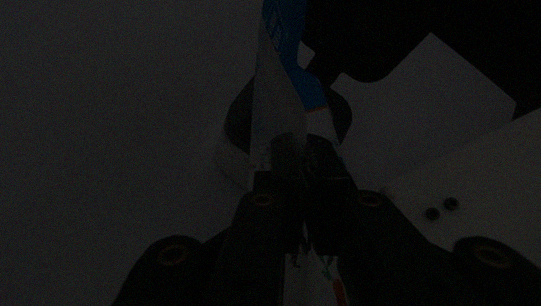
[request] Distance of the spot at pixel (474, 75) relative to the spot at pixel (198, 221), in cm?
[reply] 41.9
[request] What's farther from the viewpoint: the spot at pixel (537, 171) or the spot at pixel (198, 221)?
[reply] spot at pixel (198, 221)
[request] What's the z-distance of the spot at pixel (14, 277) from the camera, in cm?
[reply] 17.6
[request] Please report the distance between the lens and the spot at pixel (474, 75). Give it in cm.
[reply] 39.0
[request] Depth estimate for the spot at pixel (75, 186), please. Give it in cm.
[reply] 20.3
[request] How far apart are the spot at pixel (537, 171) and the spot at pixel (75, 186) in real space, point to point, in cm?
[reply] 25.6
